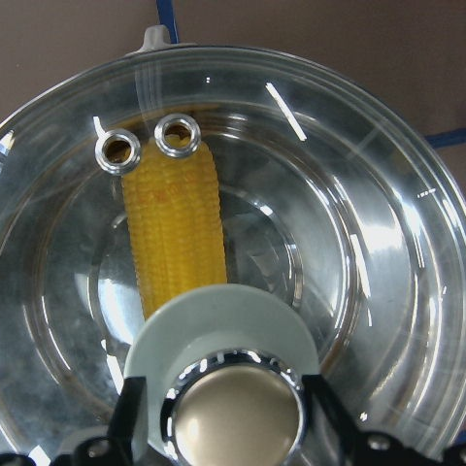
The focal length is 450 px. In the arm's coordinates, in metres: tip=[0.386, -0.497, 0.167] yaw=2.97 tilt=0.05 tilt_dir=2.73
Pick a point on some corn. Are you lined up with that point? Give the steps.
Corn: pixel (170, 193)
Spot straight below the gripper: (222, 398)
Gap right in the picture ~ -0.016 m
Gap up in the picture ~ 0.071 m
Picture right, in the arm's axes = (cos(yaw), sin(yaw)) = (cos(2.97), sin(2.97)) = (-0.985, 0.171)
Picture up, in the arm's axes = (-sin(yaw), cos(yaw)) = (-0.171, -0.985)
Move = gap right * picture right + gap up * picture up = -0.016 * (-0.985, 0.171) + 0.071 * (-0.171, -0.985) = (0.004, -0.073) m
New position = tip + move = (0.386, -0.497) + (0.004, -0.073) = (0.390, -0.570) m
Distance to move = sqrt(0.004**2 + (-0.073)**2) = 0.073 m
Lined up (within 0.02 m)? 0.073 >= 0.02, so no
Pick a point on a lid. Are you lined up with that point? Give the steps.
Lid: pixel (345, 216)
Spot straight below the gripper: (222, 398)
Gap right in the picture ~ 0.082 m
Gap up in the picture ~ 0.057 m
Picture right, in the arm's axes = (cos(yaw), sin(yaw)) = (cos(2.97), sin(2.97)) = (-0.985, 0.171)
Picture up, in the arm's axes = (-sin(yaw), cos(yaw)) = (-0.171, -0.985)
Move = gap right * picture right + gap up * picture up = 0.082 * (-0.985, 0.171) + 0.057 * (-0.171, -0.985) = (-0.091, -0.042) m
New position = tip + move = (0.386, -0.497) + (-0.091, -0.042) = (0.295, -0.539) m
Distance to move = sqrt((-0.091)**2 + (-0.042)**2) = 0.100 m
Lined up (within 0.02 m)? 0.100 >= 0.02, so no
